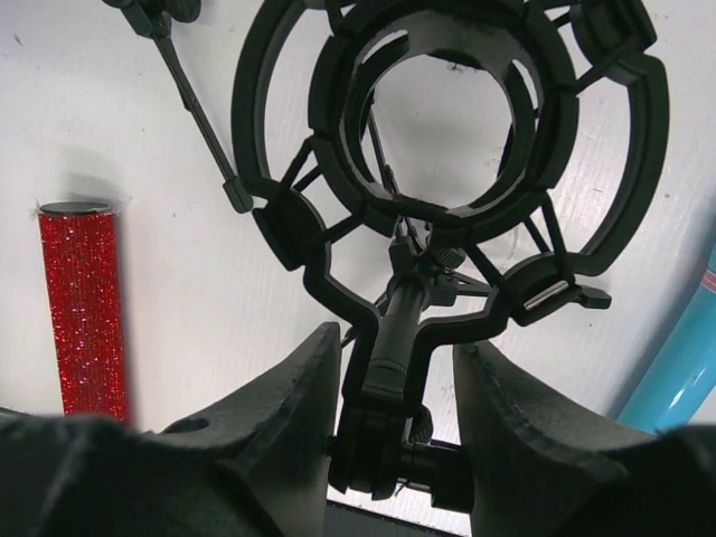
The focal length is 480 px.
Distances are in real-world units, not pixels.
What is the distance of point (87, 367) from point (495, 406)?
32.4 cm

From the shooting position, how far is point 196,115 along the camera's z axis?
11.00 inches

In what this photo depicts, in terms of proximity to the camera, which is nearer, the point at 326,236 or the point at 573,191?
the point at 326,236

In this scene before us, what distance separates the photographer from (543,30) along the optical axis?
9.0 centimetres

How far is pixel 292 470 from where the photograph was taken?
0.257 feet

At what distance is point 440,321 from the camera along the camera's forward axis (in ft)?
0.372

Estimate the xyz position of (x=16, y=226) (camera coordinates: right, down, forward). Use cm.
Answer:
(-23.1, -2.8, 34.9)

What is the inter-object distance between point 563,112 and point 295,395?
74mm

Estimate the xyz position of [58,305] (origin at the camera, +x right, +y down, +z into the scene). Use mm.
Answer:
(-185, 23, 317)

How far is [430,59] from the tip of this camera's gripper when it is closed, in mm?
179

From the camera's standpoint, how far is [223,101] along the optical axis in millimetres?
294

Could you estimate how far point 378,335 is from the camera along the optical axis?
0.397 feet

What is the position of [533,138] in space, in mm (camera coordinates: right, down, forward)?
(35, -26, 95)

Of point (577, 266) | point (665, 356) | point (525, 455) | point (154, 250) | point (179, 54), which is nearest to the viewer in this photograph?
point (525, 455)

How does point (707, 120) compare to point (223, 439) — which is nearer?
point (223, 439)

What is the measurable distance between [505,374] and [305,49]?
23.8 centimetres

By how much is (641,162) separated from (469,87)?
17.7 centimetres

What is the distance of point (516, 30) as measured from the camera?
0.302ft

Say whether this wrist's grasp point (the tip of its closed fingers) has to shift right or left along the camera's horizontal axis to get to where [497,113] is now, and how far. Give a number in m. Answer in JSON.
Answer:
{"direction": "right", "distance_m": 0.065}

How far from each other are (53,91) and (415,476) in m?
0.326

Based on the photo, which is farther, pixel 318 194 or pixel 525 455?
pixel 318 194

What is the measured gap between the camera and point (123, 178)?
0.322m

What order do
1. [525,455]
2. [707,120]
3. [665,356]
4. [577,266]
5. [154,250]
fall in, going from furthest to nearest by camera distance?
[154,250] → [665,356] → [707,120] → [577,266] → [525,455]

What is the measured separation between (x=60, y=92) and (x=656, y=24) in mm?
345

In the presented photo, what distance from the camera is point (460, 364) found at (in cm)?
12.7

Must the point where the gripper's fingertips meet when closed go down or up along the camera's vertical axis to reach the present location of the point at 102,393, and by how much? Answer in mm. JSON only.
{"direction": "down", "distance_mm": 66}

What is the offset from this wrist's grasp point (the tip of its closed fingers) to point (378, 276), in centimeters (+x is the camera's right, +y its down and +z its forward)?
(0.1, -1.4, 15.8)
